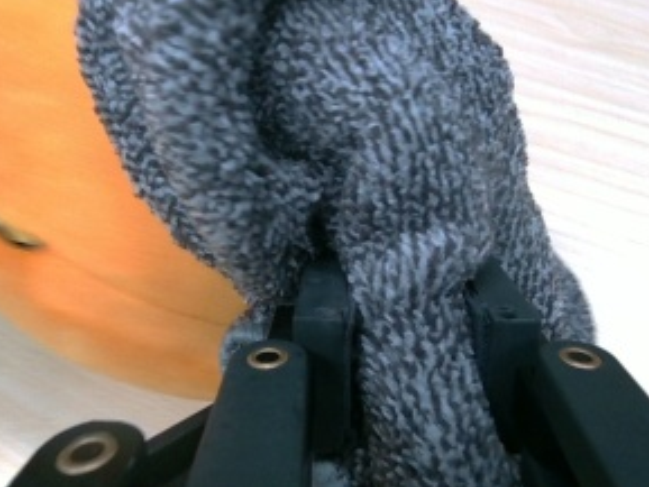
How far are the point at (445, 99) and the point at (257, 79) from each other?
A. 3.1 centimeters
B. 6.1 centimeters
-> A
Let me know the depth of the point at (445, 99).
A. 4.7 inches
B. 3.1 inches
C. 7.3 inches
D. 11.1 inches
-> B
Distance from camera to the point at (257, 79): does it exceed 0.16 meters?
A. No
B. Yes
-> A
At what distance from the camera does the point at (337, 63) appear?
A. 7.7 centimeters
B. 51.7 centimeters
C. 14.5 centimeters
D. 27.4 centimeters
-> A
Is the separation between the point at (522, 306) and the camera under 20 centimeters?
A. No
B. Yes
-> B
